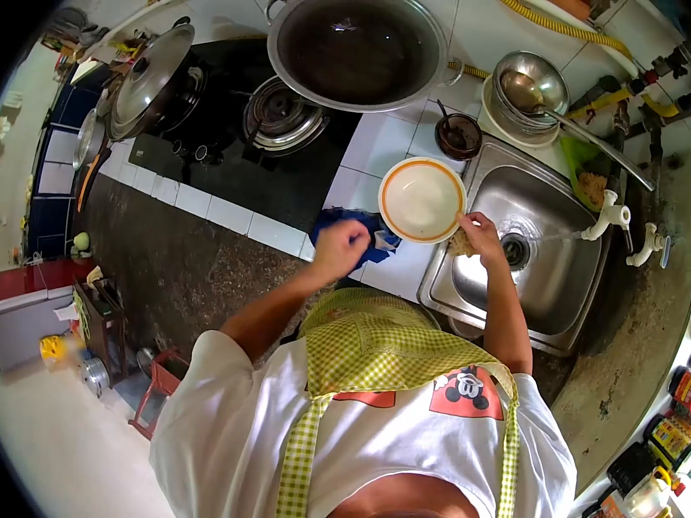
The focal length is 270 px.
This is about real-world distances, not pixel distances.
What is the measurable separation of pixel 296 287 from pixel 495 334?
326mm

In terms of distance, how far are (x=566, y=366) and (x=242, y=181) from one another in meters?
0.937

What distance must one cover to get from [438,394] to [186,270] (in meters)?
1.767

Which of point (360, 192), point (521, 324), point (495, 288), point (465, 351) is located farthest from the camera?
point (360, 192)

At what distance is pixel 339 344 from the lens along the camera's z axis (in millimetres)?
244

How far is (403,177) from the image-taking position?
538 mm

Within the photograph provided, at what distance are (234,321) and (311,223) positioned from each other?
0.781 feet

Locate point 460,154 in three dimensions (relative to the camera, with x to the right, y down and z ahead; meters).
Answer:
(0.225, -0.213, 0.469)

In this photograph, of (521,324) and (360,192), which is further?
(360,192)

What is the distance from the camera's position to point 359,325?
0.271m

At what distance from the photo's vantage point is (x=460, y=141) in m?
0.500

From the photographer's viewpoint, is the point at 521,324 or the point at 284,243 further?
the point at 284,243

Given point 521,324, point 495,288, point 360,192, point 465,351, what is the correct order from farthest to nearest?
1. point 360,192
2. point 495,288
3. point 521,324
4. point 465,351

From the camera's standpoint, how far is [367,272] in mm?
593

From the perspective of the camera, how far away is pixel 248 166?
516 millimetres

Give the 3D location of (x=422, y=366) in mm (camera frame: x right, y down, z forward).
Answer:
(73, 104, 233)

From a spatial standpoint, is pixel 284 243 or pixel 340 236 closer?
pixel 340 236

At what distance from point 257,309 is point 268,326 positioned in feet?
0.099

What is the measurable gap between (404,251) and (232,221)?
1278mm

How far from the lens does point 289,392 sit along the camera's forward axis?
7.45 inches

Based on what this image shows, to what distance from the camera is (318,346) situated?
0.810ft

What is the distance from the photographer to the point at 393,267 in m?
0.578

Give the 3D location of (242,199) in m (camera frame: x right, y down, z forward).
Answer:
(-0.218, -0.125, 0.522)
